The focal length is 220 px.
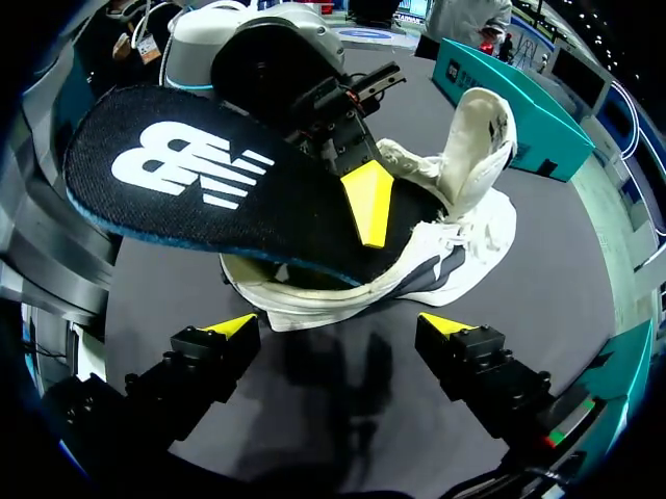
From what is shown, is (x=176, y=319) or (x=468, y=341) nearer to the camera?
(x=468, y=341)

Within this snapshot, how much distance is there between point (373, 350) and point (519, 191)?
1.125ft

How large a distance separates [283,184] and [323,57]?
9.7 cm

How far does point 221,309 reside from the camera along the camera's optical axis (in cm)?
19.0

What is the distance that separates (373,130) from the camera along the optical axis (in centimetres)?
31.6

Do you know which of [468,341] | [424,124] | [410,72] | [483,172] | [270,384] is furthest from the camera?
[410,72]

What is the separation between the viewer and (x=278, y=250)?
70 mm

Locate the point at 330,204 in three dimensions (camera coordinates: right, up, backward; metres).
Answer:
(-0.003, 0.016, -0.099)

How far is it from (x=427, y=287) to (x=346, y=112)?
0.14 meters

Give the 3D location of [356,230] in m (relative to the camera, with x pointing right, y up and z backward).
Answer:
(0.009, 0.004, -0.107)

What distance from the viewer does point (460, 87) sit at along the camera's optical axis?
1.128 feet

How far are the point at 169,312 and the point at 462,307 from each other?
317mm

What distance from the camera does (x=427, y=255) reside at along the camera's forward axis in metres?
0.12

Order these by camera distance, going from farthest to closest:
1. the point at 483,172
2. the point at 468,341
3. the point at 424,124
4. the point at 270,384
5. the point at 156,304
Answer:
1. the point at 424,124
2. the point at 156,304
3. the point at 270,384
4. the point at 483,172
5. the point at 468,341

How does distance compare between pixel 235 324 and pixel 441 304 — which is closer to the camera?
pixel 235 324

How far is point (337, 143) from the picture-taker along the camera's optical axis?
0.384 feet

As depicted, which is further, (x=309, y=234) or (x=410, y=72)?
(x=410, y=72)

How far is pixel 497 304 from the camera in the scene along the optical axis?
0.19m

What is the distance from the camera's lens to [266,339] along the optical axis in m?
0.18

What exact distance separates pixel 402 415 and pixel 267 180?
0.21 metres

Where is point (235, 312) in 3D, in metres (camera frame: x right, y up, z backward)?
(-0.099, -0.071, -0.190)

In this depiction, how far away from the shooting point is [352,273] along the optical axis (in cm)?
9.9

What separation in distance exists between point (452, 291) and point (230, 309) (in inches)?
8.41
